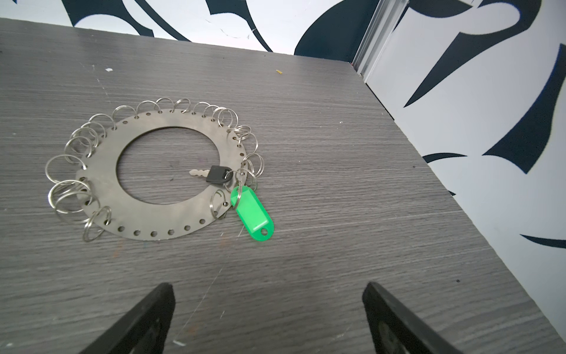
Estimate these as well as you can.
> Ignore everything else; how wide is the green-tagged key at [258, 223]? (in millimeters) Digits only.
20
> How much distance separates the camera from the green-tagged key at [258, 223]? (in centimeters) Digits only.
15.5
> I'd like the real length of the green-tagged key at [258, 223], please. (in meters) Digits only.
0.040
